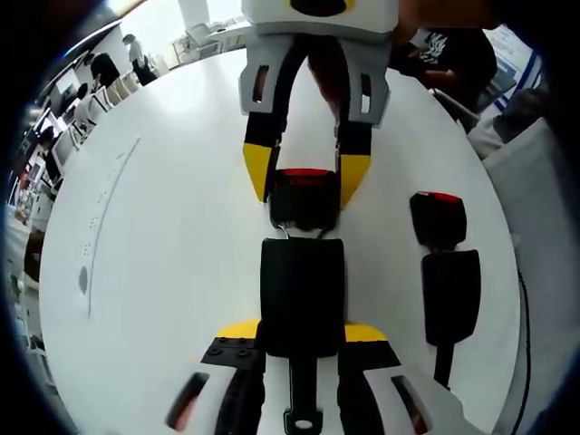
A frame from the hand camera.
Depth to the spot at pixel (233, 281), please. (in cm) I'd estimate 13.9 cm.
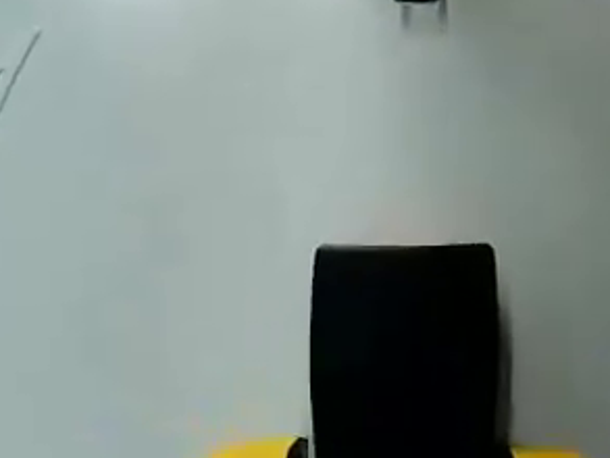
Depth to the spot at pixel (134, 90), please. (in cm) I'd estimate 20.8 cm.
